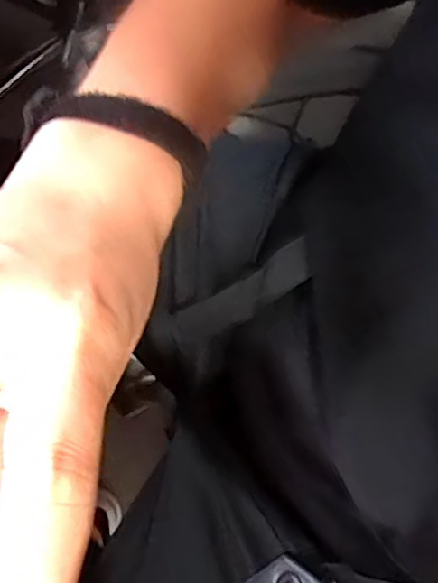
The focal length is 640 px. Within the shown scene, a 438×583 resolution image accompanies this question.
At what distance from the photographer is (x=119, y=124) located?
0.26 metres

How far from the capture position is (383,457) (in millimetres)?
391

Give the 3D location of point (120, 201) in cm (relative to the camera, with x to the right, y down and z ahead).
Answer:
(-3.7, -3.3, 23.1)

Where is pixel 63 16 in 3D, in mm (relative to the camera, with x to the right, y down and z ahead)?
(-285, -505, 1120)

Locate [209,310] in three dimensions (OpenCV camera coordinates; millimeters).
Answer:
(-11, 14, 524)

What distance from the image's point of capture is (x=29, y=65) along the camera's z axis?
1116 millimetres

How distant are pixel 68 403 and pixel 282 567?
0.13m

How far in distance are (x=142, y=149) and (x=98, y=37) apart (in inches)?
38.46

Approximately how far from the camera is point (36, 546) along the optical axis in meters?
0.13

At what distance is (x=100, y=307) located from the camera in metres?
0.18

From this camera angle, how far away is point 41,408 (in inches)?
5.90

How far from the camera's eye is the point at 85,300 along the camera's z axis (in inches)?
6.94

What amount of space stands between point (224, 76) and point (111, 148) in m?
0.11

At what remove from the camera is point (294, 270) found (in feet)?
1.57

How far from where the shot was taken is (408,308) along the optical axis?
0.35 m

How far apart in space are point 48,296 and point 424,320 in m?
0.23
